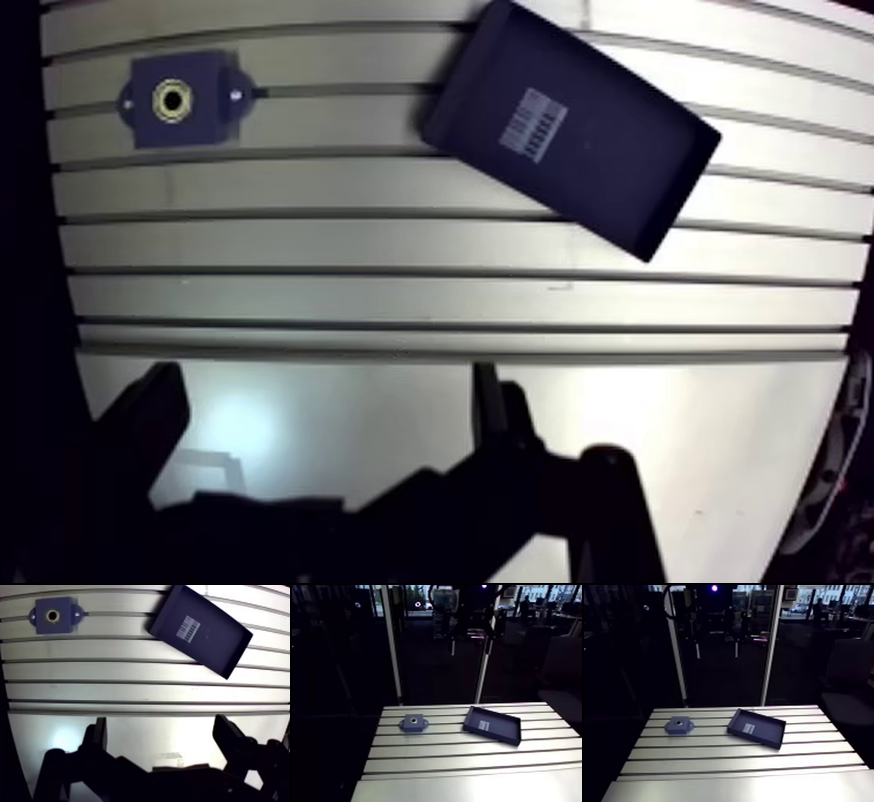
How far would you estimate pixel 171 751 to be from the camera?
0.57 m

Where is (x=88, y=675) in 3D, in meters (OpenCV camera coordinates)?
(-0.125, -0.041, 0.480)

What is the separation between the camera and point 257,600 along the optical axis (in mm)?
452

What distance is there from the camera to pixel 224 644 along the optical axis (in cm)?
47.9

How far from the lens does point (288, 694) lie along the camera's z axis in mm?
557

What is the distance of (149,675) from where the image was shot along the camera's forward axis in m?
0.49

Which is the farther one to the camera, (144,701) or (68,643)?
(144,701)

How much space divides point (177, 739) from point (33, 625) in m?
0.44

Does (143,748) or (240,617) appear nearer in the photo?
(240,617)

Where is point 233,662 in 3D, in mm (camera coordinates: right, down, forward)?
(207, -71, 482)

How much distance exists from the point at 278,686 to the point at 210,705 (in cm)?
22.4

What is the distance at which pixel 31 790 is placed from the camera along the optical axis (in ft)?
1.90

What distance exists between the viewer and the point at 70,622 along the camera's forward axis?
16.10 inches

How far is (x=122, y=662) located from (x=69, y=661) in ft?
0.39

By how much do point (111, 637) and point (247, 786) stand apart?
1.388ft

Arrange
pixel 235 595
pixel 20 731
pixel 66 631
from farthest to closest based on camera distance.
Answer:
pixel 20 731, pixel 235 595, pixel 66 631

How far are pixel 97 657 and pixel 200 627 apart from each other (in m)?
0.23

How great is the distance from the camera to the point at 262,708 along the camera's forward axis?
56.5 cm

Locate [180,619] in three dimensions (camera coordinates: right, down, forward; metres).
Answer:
(0.078, -0.156, 0.448)

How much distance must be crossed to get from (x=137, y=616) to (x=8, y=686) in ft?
1.14

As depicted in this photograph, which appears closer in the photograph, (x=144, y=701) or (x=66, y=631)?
(x=66, y=631)

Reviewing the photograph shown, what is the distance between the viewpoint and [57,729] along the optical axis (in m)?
0.51

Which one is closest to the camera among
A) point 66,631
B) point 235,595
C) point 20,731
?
point 66,631
